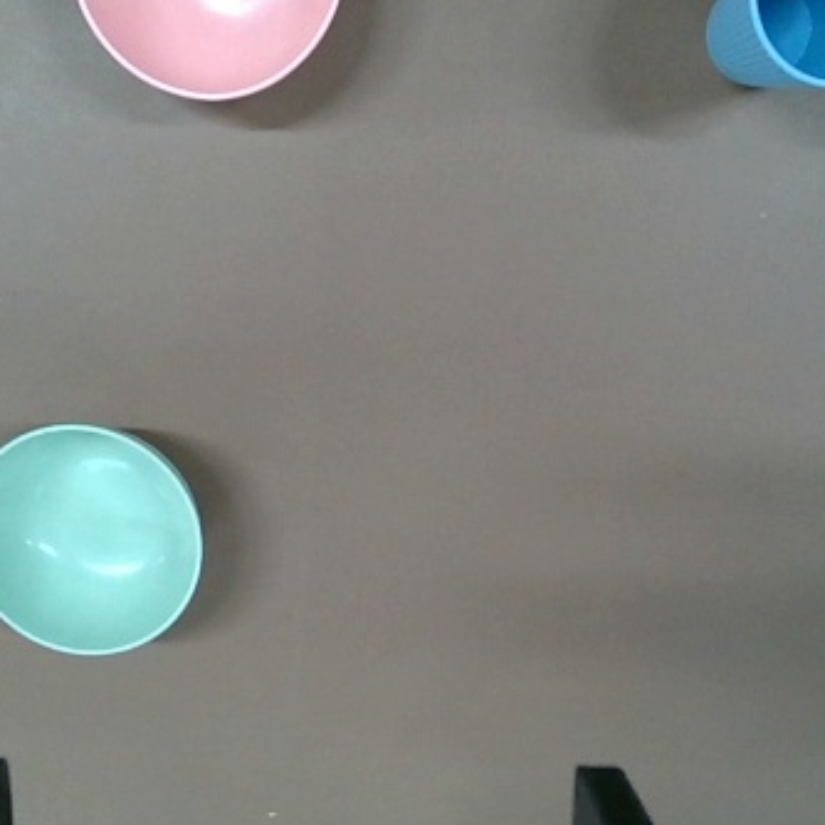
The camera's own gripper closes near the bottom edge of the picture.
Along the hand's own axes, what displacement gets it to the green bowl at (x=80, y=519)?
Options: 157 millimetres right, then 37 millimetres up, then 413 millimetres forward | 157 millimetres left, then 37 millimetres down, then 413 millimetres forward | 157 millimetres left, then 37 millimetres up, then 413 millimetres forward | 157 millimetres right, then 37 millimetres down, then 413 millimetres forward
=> 157 millimetres left, then 37 millimetres down, then 413 millimetres forward
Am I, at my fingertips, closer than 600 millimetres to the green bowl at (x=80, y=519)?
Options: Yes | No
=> Yes
